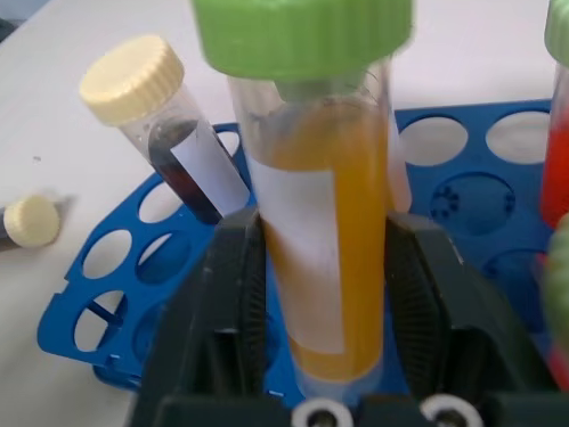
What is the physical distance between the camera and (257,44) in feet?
0.212

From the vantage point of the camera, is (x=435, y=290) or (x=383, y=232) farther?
(x=383, y=232)

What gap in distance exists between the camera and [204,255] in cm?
8.3

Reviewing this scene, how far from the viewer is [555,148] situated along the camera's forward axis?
123 millimetres

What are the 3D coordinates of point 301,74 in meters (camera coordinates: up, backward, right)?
(0.020, -0.066, 0.003)

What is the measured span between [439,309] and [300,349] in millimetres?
52

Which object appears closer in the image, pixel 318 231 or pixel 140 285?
pixel 318 231

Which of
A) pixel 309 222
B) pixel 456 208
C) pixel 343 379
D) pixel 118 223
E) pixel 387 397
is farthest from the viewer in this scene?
pixel 118 223

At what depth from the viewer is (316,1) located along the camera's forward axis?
0.061 metres

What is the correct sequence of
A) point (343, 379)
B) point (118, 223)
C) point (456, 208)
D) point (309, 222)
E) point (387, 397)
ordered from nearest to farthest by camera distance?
point (387, 397)
point (309, 222)
point (343, 379)
point (456, 208)
point (118, 223)

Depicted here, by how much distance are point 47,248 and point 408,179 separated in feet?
0.788

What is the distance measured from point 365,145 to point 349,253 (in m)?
0.024

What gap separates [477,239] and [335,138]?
0.087 meters

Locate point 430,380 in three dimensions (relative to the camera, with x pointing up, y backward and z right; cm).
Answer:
(-2.8, -7.3, 2.4)

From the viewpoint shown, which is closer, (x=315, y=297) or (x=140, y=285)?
(x=315, y=297)

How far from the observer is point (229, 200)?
0.181m

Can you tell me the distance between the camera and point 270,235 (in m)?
0.096

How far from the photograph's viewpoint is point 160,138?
0.154m

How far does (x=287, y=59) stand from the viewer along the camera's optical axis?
6.5cm

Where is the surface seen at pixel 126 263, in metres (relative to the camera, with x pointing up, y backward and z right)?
(-0.022, -0.194, -0.069)

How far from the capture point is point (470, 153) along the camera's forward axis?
164 millimetres

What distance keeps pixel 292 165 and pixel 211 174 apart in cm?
9.6

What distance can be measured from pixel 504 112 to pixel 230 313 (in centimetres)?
14.7
